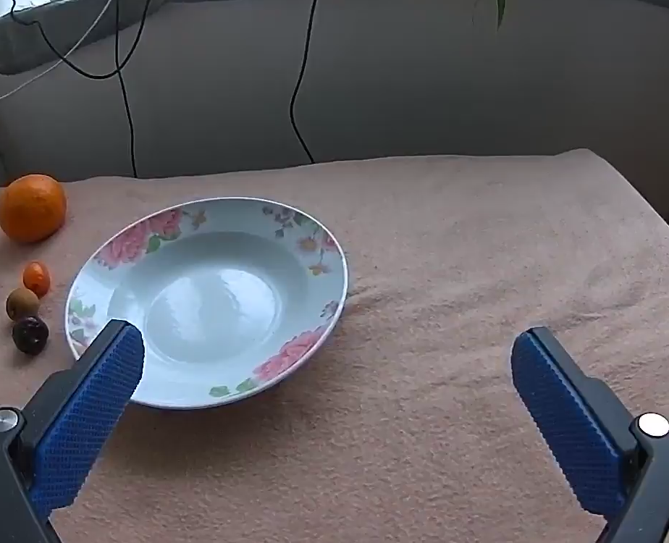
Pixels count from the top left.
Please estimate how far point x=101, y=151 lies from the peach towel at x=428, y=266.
Around 0.477 metres.
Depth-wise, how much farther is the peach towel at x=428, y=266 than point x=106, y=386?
About 0.218 metres.
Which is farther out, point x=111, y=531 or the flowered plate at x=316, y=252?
It would be the flowered plate at x=316, y=252.
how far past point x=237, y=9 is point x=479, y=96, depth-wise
Point x=479, y=96 sits 0.083 metres further back.
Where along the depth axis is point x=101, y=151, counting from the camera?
Roughly 0.539 metres.
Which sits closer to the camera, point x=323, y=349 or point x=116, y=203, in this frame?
point x=323, y=349
